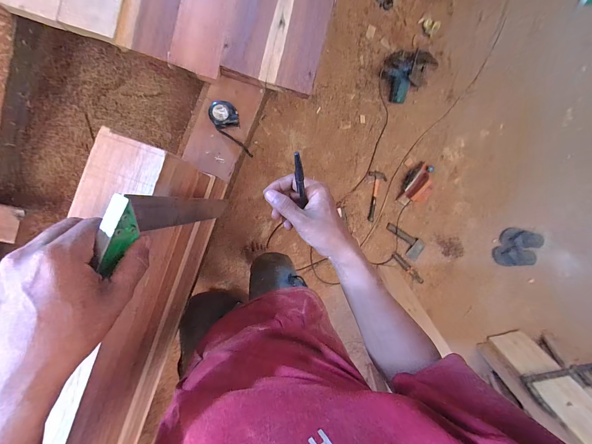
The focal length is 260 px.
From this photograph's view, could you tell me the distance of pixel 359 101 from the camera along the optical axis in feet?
4.709

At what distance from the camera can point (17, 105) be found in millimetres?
637

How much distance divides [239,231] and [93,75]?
0.831 m

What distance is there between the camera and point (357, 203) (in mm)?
1424

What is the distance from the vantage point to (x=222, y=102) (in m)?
0.628

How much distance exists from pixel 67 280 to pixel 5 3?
2.394 ft

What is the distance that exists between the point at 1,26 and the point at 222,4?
0.480 m

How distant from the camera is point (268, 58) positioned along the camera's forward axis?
0.605 meters

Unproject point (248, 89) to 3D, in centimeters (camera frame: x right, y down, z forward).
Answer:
(-11.8, -32.8, 64.7)

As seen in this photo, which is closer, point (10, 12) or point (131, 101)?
point (10, 12)

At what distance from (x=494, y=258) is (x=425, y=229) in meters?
0.482

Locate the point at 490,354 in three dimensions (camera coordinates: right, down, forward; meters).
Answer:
(1.108, 0.756, 1.486)

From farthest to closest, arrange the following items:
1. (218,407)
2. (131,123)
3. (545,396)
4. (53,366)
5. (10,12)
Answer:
(545,396), (131,123), (10,12), (218,407), (53,366)

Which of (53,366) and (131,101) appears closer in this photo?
(53,366)

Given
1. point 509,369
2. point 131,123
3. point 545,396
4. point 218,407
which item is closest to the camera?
point 218,407

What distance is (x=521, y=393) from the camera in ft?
4.488

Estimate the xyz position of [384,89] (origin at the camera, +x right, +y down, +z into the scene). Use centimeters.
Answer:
(48.2, -71.7, 141.4)

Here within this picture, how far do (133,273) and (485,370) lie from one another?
6.428 ft

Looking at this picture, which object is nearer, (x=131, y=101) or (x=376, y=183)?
(x=131, y=101)

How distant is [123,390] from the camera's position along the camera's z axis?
414 mm

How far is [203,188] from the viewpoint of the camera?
468 mm

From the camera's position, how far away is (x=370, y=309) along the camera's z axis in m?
0.358

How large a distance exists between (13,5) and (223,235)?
3.120 ft
